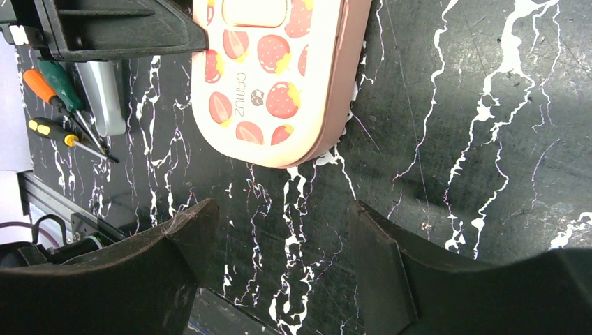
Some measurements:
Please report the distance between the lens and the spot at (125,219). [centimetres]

42.6cm

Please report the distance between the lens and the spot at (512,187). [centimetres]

17.8cm

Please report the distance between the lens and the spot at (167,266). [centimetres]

9.1cm

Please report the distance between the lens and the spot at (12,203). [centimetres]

60.5cm

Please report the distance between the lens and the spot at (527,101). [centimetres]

16.7cm

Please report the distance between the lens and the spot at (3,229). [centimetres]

58.3cm

